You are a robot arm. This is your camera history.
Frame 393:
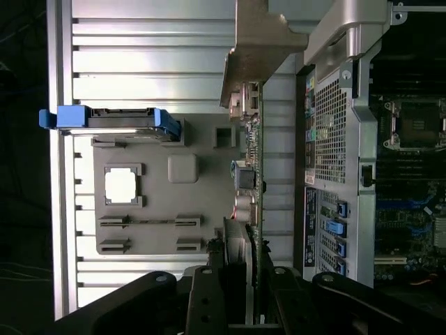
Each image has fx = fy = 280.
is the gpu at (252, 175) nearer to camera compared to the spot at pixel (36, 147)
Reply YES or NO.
YES
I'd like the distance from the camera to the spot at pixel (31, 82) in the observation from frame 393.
Around 49.4 inches.
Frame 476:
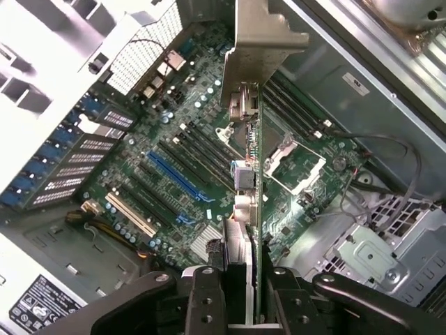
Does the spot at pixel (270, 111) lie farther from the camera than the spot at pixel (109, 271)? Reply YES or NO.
YES
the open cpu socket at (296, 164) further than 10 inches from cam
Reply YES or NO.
YES
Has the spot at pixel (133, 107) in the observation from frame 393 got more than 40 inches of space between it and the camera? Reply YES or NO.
NO
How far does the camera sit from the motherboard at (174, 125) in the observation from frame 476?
That's 15.2 inches.
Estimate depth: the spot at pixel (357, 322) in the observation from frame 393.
Depth: 3.5 inches.
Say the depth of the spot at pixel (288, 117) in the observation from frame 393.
The camera is 16.1 inches from the spot at pixel (288, 117) in the observation from frame 393.
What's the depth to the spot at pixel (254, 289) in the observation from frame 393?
4.6 inches, roughly.
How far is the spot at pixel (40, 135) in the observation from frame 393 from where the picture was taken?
Approximately 49.6 inches.
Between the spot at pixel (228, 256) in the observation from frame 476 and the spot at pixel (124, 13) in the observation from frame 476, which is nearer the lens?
The spot at pixel (228, 256) in the observation from frame 476, it seems.
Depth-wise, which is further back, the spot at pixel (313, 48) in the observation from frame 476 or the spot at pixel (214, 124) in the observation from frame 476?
The farther one is the spot at pixel (214, 124) in the observation from frame 476.
